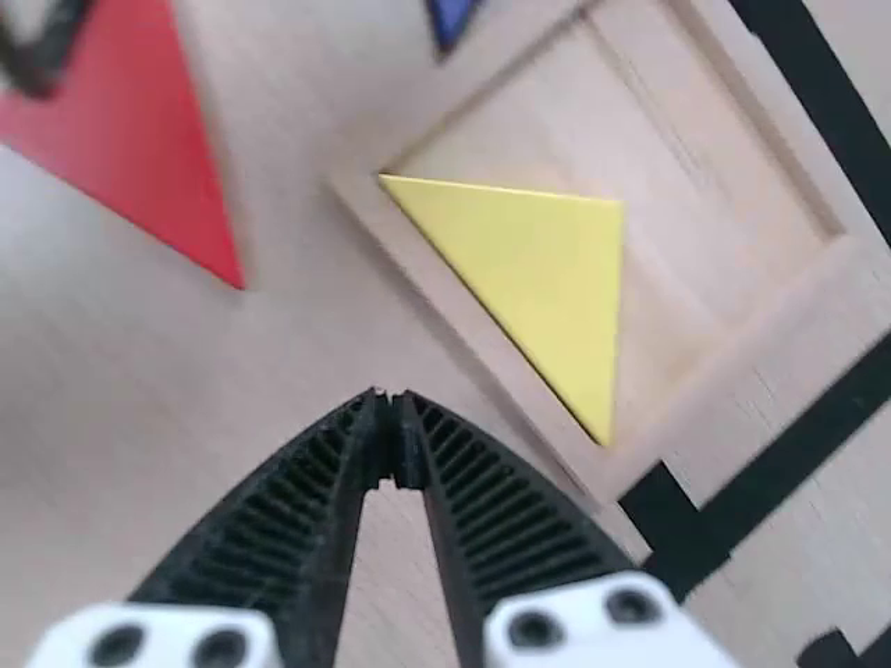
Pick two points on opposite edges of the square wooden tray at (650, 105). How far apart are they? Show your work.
Real size: about 12.7 cm
Opposite edges: (477, 32), (754, 364)
Size in the image = sqrt((754 - 477)^2 + (364 - 32)^2) = 432 px
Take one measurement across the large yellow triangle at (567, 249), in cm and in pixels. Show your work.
Real size: about 4.7 cm
Opposite edges: (491, 313), (620, 205)
Size in the image = sqrt((620 - 491)^2 + (313 - 205)^2) = 168 px
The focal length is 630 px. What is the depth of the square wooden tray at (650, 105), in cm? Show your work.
Distance from the camera = focal length * real size / size in the image = 630 * 12.7 / 432 = 18.5 cm
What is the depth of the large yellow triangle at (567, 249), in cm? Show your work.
Distance from the camera = focal length * real size / size in the image = 630 * 4.7 / 168 = 17.6 cm
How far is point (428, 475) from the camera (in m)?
0.110
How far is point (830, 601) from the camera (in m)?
0.207
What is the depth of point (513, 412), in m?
0.183
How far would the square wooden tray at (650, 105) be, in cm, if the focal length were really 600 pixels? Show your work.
Distance from the camera = focal length * real size / size in the image = 600 * 12.7 / 432 = 17.6 cm
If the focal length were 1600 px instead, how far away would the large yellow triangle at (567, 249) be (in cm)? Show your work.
Distance from the camera = focal length * real size / size in the image = 1600 * 4.7 / 168 = 44.8 cm
